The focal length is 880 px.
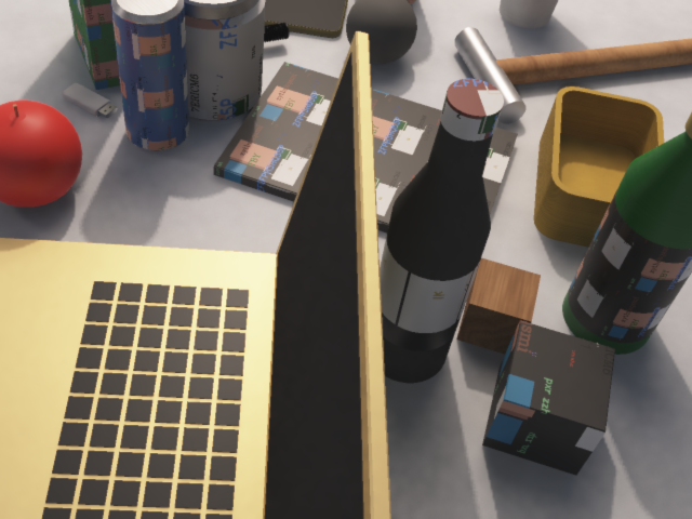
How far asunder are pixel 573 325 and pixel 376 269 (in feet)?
0.99

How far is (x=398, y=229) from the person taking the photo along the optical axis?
20.39 inches

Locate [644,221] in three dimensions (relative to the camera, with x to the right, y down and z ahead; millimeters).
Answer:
(187, -24, 555)

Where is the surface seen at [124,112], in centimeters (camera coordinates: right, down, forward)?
(-18.1, -12.0, 71.6)

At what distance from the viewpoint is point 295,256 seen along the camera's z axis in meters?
0.57

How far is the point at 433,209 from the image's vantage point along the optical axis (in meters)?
0.50

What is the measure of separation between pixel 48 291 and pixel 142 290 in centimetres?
6.5

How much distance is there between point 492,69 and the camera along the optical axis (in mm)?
812

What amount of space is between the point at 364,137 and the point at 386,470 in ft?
0.61

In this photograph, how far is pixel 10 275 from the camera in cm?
62.3

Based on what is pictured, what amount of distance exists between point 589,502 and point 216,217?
1.131 feet

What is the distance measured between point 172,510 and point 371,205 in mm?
234

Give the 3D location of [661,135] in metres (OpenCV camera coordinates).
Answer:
(0.261, -0.103, 0.734)

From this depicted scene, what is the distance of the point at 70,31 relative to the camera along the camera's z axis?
2.709ft

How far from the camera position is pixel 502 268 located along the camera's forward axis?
63.3 cm

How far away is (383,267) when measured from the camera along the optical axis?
55.5 centimetres

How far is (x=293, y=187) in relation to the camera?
2.332 ft

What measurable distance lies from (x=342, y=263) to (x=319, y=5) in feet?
1.68
